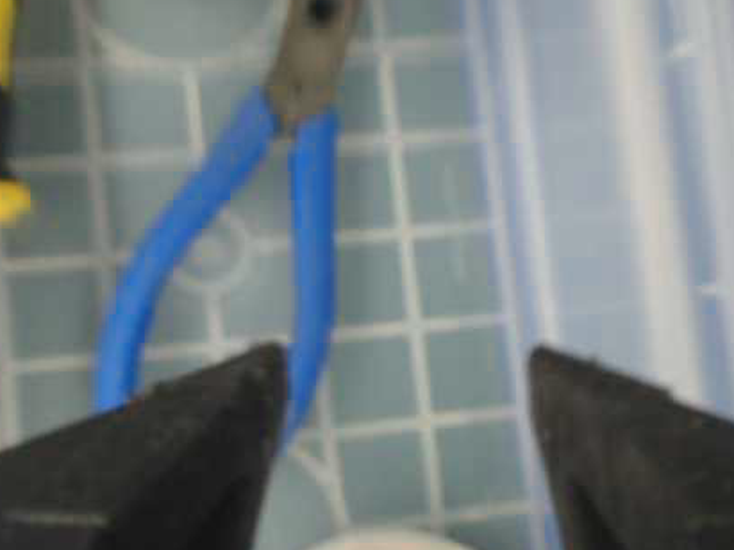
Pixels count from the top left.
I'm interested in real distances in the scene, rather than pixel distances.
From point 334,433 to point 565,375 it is 173 mm.
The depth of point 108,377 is 285 mm.
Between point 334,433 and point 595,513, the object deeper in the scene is point 334,433.
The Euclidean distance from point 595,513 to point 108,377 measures 181 mm.
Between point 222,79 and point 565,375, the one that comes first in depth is point 565,375.
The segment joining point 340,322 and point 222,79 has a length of 72 mm.
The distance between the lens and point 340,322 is 306 mm.
